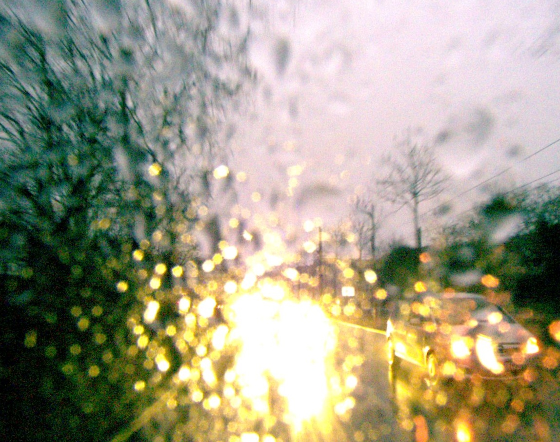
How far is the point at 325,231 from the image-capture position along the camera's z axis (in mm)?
43472

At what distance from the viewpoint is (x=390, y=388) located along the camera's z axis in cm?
780

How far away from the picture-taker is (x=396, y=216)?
64.1ft

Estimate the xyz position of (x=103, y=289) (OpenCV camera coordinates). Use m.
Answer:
(-6.55, 2.52, 16.16)

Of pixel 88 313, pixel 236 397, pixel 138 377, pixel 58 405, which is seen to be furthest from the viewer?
pixel 88 313

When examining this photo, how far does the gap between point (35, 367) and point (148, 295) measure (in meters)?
15.1

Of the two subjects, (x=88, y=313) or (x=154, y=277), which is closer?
(x=88, y=313)

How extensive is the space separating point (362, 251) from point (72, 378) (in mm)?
23286

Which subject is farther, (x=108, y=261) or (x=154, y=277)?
(x=154, y=277)

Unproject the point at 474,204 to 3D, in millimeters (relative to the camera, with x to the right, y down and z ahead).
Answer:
(12813, -973, 30254)

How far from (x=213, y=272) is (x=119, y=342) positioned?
3017 cm

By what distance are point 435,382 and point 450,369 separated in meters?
0.43

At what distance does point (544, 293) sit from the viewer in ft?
139

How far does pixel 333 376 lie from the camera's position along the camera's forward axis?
910 cm

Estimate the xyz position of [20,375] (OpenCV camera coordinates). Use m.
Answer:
(-3.75, 2.19, 6.03)

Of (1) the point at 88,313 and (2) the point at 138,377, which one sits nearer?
(2) the point at 138,377

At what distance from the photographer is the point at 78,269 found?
13965 mm

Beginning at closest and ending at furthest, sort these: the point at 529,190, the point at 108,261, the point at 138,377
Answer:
the point at 138,377
the point at 108,261
the point at 529,190

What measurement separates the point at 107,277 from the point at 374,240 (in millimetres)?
13814

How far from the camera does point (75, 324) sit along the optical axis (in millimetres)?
10204

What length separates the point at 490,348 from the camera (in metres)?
7.42

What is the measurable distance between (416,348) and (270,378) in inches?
352

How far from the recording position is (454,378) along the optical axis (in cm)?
740
